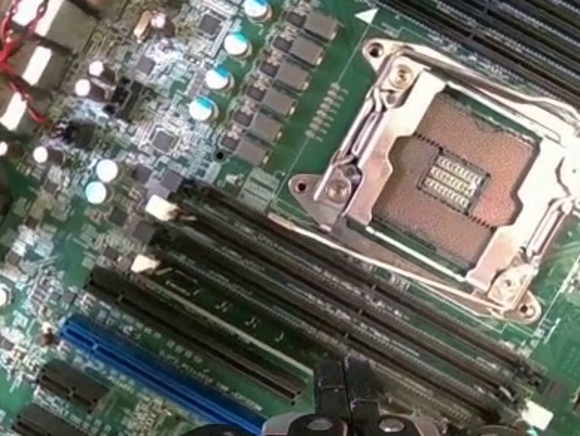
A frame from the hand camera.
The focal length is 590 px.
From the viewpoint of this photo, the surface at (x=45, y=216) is 8.8 inches away.
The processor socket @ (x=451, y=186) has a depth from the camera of 8.3 inches.
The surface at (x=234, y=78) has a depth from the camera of 8.5 inches.
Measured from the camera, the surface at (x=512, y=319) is 8.3 inches away.
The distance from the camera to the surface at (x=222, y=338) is 8.5 inches.
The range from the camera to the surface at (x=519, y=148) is 8.1 inches.
